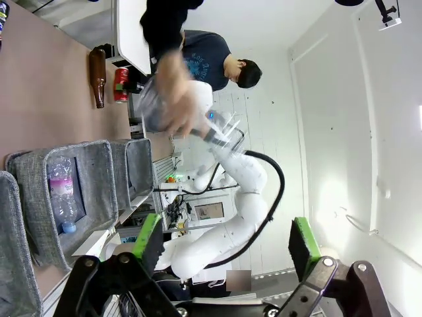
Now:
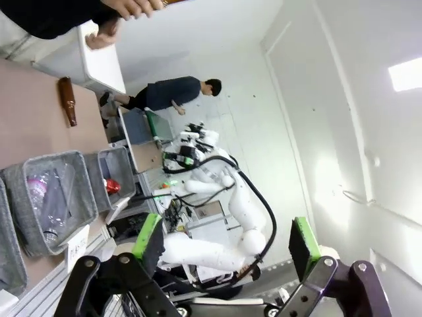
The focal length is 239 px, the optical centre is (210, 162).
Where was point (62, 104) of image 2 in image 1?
[91, 81]
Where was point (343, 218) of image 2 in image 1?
[341, 242]
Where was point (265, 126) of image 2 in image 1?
[278, 135]
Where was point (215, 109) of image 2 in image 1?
[231, 108]
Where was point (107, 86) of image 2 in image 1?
[136, 68]
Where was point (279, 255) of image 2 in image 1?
[267, 266]
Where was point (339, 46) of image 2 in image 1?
[373, 73]
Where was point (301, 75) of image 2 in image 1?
[326, 92]
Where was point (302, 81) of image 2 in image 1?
[326, 98]
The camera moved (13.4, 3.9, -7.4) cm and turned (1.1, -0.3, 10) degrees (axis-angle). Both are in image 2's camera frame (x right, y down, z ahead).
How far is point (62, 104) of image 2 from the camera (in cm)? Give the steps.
In image 1: (91, 81)
Lens distortion: too large to triangulate
Depth: about 75.6 cm
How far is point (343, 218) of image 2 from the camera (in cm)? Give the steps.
In image 1: (341, 242)
Lens distortion: too large to triangulate
Depth: about 261.0 cm
